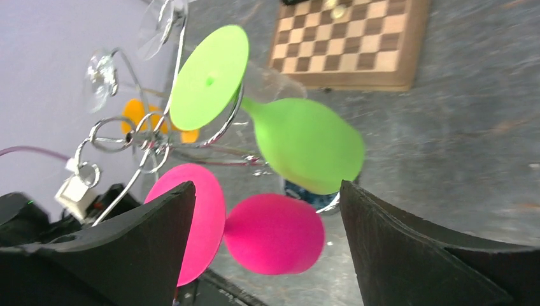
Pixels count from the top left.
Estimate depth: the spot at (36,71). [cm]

The depth is 67.5 cm.

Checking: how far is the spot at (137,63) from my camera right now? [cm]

That's 86.2 cm.

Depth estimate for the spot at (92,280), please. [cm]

The depth is 6.3 cm.

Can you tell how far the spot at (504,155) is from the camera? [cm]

That's 34.4 cm.

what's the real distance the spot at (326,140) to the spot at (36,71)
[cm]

Roughly 78.9 cm in a straight line.

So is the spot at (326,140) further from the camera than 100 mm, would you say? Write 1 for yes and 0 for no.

1

